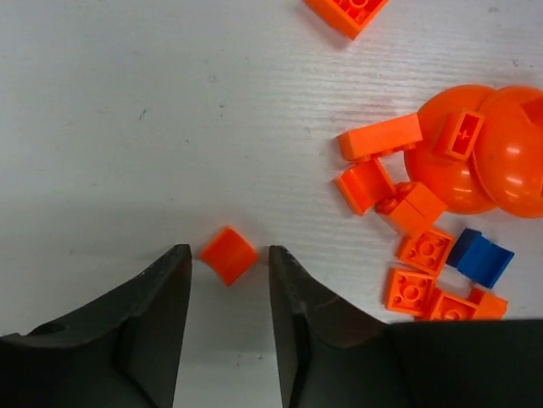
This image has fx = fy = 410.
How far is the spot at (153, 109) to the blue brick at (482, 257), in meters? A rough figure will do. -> 0.13 meters
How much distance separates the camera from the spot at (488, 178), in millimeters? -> 136 millimeters
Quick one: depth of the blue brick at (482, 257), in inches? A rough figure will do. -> 6 inches
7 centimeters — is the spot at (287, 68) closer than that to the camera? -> no
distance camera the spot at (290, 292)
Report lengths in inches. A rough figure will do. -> 4 inches
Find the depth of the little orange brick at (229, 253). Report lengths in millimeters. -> 146 millimeters
